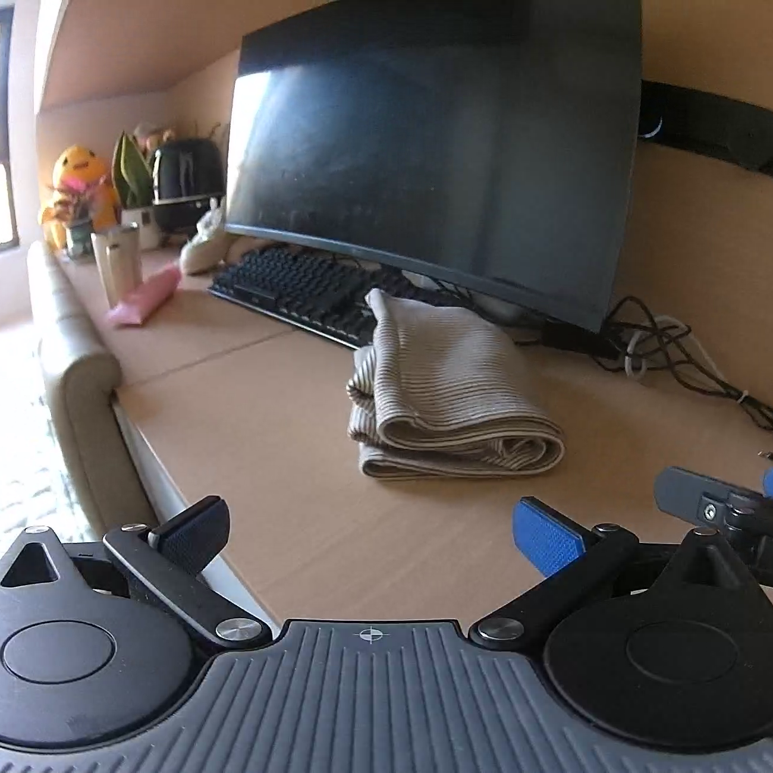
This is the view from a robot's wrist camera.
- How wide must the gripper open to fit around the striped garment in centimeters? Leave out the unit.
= 15
